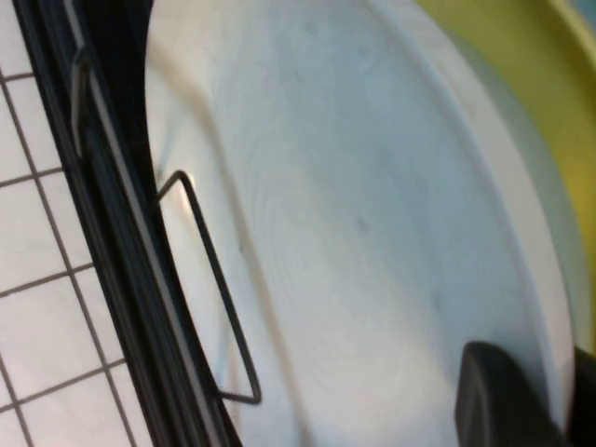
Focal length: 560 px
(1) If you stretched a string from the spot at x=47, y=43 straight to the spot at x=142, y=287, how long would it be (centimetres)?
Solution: 11.6
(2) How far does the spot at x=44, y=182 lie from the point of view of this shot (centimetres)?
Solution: 25.1
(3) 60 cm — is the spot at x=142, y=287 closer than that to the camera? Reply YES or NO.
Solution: YES
